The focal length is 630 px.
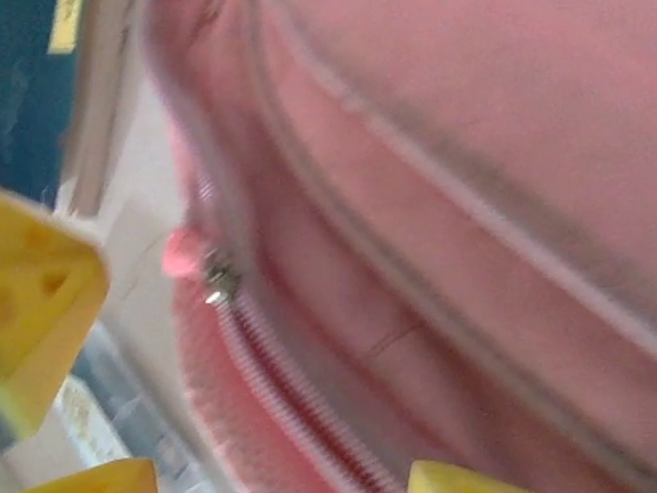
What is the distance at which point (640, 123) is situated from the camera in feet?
0.41

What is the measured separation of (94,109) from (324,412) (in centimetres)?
21.1

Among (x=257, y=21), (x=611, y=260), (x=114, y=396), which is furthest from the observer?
(x=114, y=396)

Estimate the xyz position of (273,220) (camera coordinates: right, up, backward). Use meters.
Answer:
(-0.015, 0.007, -0.171)

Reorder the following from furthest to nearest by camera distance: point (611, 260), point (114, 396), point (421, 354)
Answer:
point (114, 396)
point (421, 354)
point (611, 260)

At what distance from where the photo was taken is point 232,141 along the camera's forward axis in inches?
7.30

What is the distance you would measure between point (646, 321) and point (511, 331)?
25 mm

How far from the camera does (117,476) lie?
8.0 centimetres

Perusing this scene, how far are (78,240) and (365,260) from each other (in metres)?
0.07

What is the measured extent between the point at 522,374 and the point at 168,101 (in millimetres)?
124

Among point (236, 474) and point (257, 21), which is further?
point (257, 21)

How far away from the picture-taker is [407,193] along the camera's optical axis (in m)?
0.15

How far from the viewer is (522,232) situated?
0.13 m

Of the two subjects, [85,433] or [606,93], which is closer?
[606,93]

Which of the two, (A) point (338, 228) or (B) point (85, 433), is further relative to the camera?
(B) point (85, 433)

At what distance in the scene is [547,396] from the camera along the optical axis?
0.13 metres

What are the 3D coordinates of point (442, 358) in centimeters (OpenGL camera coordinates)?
(2.6, -2.6, -14.7)

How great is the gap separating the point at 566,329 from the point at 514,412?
2.3 cm

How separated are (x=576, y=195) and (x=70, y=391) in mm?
232

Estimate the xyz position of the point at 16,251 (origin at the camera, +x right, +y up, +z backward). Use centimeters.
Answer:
(-6.3, -0.1, -12.2)

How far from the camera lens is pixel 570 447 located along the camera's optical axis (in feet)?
0.44

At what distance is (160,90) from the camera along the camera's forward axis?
18.7 cm

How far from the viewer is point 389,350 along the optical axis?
0.494ft
